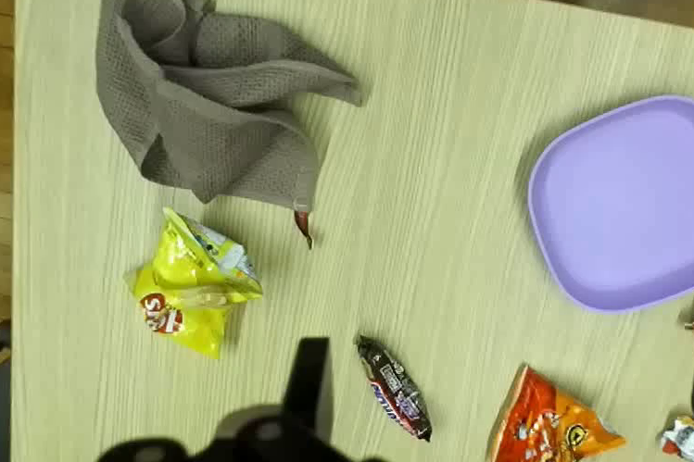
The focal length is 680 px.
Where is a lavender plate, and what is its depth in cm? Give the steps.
Pixel: (639, 205)
Opposite edges: (603, 114), (676, 297)
Size in the image = sqrt((676 - 603)^2 + (297 - 114)^2) = 197 px
Physical size ≈ 18.4 cm
Depth = focal length * physical size / size in the image = 680 * 18.4 / 197 = 63.5 cm
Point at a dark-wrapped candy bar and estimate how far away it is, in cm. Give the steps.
Pixel: (396, 390)
Opposite edges: (357, 335), (429, 440)
Size in the image = sqrt((429 - 357)^2 + (440 - 335)^2) = 127 px
Physical size ≈ 13.0 cm
Depth = focal length * physical size / size in the image = 680 * 13.0 / 127 = 69.6 cm
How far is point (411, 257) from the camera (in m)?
0.666
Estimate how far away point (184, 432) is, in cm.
74.1
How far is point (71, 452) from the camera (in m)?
0.759
